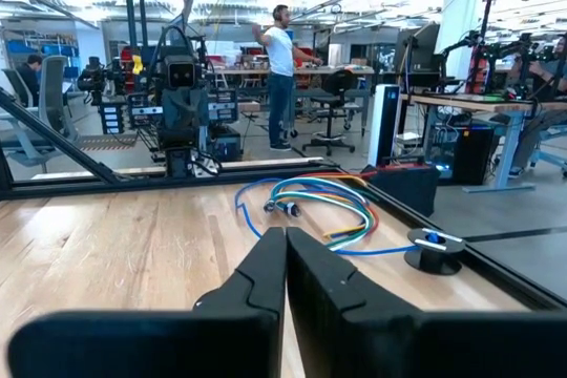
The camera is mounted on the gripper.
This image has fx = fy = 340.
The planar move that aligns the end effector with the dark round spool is 222mm to the right and 186mm down.
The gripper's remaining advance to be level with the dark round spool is 272mm.
